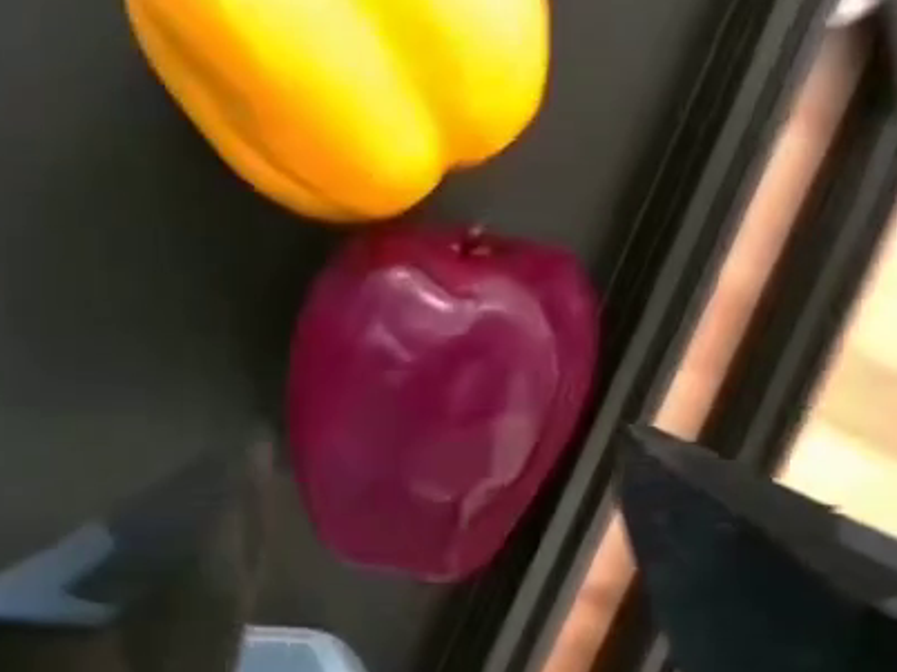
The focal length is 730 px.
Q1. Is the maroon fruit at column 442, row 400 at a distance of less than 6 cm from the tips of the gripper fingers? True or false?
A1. True

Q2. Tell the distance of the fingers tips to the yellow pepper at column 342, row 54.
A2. My estimate: 7.4 cm.

